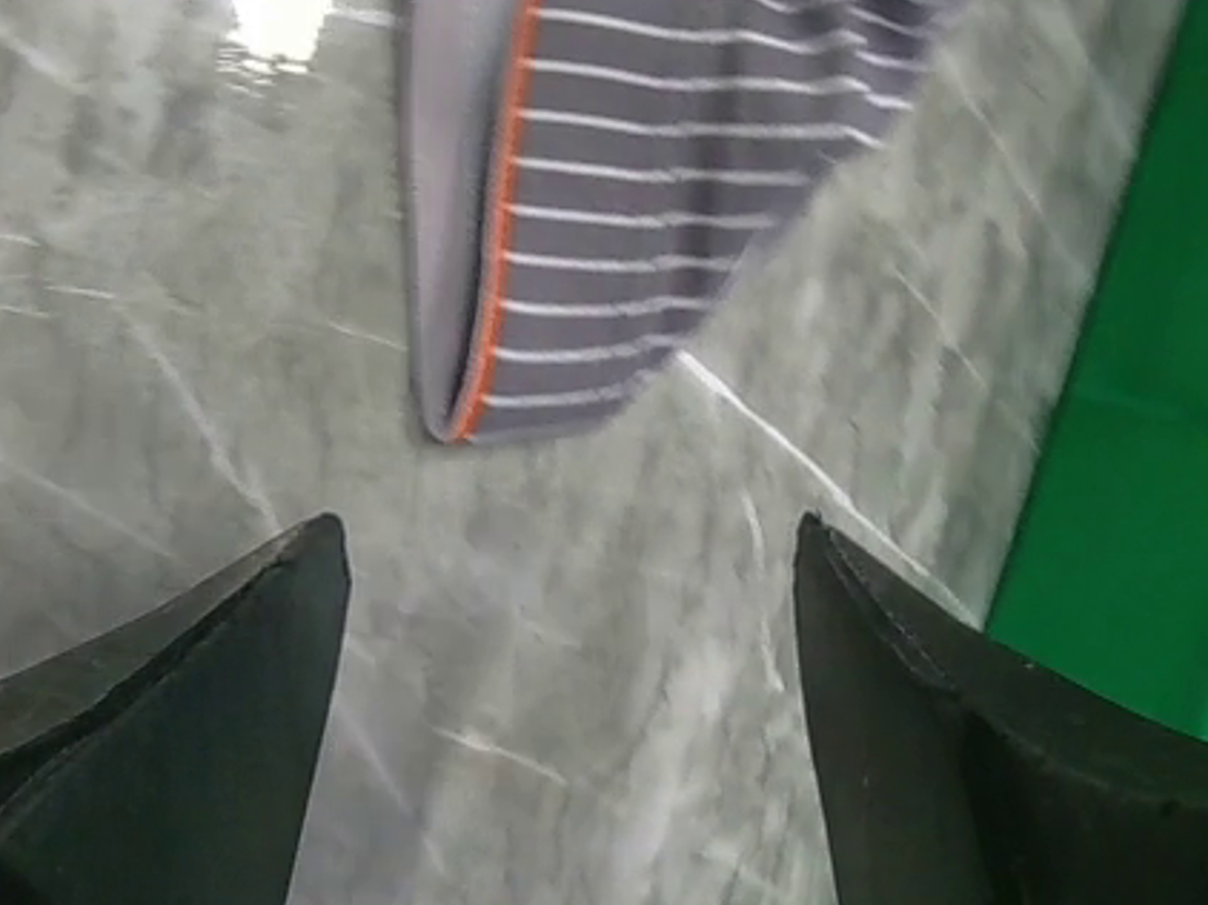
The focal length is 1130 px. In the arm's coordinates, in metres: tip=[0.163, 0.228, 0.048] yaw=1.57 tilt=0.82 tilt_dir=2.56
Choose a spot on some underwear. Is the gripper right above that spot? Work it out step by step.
Underwear: at (668, 47)
Going straight down, the gripper lands at: (451, 477)
Gap right in the picture ≈ 0.030 m
Gap up in the picture ≈ 0.066 m
Picture right, in the arm's axes = (cos(yaw), sin(yaw)) = (cos(1.57), sin(1.57)) = (0.001, 1.000)
Picture up, in the arm's axes = (-sin(yaw), cos(yaw)) = (-1.000, 0.001)
Move = gap right × picture right + gap up × picture up = 0.030 × (0.001, 1.000) + 0.066 × (-1.000, 0.001) = (-0.066, 0.030) m
New position = tip + move = (0.163, 0.228) + (-0.066, 0.030) = (0.097, 0.258) m
Length of the move = √((-0.066)² + 0.030²) = 0.072 m
Lined up (within 0.02 m)? 0.072 ≥ 0.02, so no
